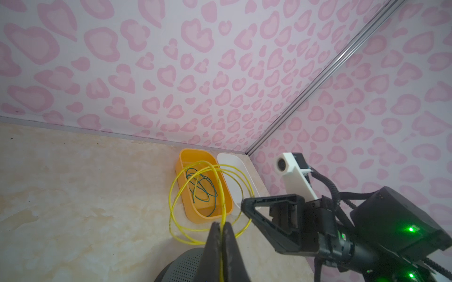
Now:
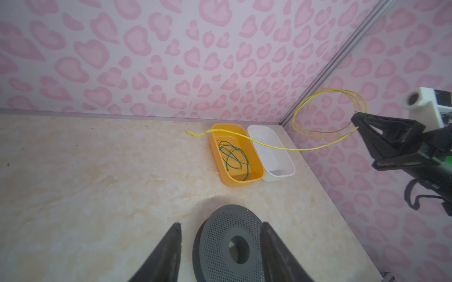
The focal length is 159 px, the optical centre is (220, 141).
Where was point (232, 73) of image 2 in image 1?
[207, 99]
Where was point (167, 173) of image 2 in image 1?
[117, 206]
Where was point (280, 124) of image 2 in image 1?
[246, 154]
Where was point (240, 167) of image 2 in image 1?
[207, 199]
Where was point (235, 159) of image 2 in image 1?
[202, 190]
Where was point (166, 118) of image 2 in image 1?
[125, 135]
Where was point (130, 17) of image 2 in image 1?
[98, 15]
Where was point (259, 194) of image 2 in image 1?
hidden
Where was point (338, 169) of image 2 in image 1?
hidden
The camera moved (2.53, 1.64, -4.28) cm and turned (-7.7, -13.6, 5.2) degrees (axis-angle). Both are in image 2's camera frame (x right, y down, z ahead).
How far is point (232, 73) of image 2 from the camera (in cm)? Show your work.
Same point in image 1: (207, 99)
Lens distortion: small, but non-square pixels can throw off triangulation
Depth by eye ≈ 61.8 cm
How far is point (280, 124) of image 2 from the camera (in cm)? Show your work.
Same point in image 1: (246, 154)
Lens distortion: small
Corrected for the turn = (246, 154) rotated by (7.7, 13.6, -5.2) degrees = (287, 128)
Parallax in x = 287 − 280 = 7 px, too small to triangulate
Depth by eye ≈ 97.9 cm
